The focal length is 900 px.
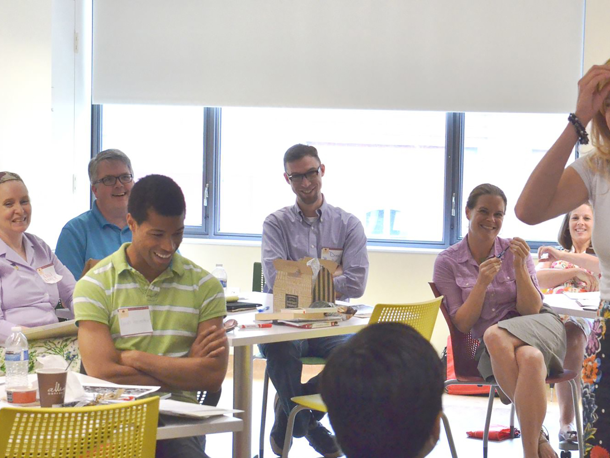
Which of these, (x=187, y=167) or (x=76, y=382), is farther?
(x=187, y=167)

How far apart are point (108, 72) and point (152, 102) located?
45 cm

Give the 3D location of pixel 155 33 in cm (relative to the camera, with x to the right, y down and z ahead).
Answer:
(-118, -153, 701)

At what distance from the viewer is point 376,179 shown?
6.99 m

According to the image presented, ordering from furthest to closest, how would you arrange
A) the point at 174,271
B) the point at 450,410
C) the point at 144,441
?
the point at 450,410, the point at 174,271, the point at 144,441

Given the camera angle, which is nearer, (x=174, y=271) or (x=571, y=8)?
(x=174, y=271)

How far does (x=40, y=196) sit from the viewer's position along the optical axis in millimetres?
6780

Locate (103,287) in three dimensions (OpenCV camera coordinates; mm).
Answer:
(-643, 185, 2841)

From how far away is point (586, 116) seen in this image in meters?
2.26

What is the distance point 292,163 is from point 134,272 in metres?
1.97

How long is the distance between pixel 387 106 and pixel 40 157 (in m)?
2.63

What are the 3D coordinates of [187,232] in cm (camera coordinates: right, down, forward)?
(-96, 3, 729)

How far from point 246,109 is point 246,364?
12.0 feet

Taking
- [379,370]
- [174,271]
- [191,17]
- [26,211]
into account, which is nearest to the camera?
[379,370]

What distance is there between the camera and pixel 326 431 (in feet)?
15.4

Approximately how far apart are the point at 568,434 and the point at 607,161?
112 inches

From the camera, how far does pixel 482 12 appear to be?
6.51 metres

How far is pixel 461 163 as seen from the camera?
688cm

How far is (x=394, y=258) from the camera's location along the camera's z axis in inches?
266

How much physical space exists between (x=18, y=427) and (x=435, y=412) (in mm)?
1050

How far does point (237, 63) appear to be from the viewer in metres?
6.86

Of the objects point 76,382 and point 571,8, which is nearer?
point 76,382

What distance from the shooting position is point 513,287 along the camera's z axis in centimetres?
442
